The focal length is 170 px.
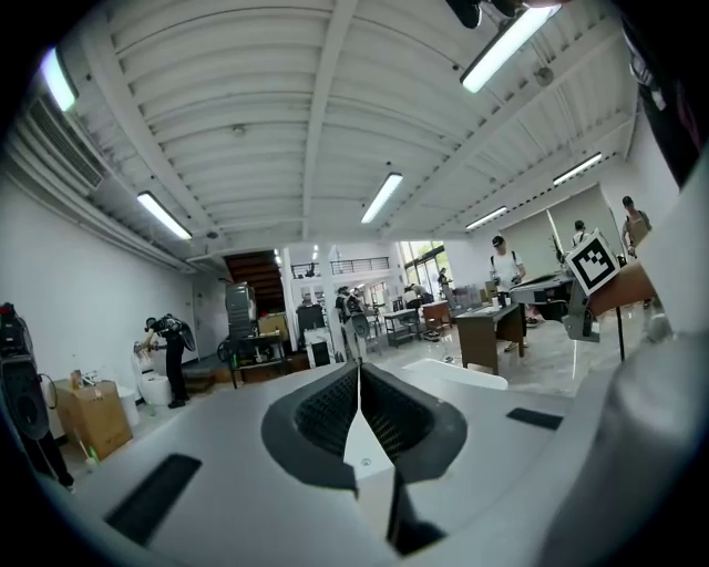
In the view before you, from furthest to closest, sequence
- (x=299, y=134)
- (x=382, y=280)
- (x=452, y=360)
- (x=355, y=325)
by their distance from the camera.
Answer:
(x=382, y=280)
(x=355, y=325)
(x=452, y=360)
(x=299, y=134)

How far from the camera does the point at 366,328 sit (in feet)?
9.356

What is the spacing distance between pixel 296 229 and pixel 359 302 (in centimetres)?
195.2

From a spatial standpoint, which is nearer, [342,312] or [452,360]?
[452,360]

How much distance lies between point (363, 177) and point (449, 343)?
3241 millimetres

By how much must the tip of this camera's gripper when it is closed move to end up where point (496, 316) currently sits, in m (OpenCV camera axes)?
(1.367, 0.276, 1.234)

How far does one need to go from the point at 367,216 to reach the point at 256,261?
8.781 feet

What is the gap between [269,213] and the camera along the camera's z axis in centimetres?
248.3

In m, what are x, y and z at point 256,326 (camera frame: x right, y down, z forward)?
(-2.010, 0.875, 3.019)

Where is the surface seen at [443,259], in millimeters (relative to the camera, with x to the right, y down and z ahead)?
(2705, -717, 4831)

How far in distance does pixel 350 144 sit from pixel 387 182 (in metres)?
0.621

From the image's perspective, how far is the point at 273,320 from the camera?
2982 millimetres

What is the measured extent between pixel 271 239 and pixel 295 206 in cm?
100.9

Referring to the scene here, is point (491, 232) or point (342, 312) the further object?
point (491, 232)

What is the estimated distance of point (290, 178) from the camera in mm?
1876

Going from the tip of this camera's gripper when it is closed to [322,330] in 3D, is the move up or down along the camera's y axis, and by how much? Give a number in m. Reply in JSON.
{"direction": "down", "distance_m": 0.783}

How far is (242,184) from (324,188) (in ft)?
3.675

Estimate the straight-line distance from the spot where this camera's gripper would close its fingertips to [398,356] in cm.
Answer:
323.0

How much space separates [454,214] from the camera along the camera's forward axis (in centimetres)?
361.1

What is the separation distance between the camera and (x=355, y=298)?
118.33 inches

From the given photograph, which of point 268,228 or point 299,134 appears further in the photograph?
point 268,228

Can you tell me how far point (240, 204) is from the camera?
206.7 centimetres

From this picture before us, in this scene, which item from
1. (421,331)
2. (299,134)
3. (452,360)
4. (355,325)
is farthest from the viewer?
(421,331)

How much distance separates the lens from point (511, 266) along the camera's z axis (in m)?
1.788

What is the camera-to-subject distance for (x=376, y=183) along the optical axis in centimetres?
228.1

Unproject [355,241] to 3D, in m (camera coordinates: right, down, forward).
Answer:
(-0.033, -0.933, 3.752)

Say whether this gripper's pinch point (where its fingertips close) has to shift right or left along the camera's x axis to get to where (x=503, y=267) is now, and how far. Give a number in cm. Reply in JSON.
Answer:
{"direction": "right", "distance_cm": 203.0}
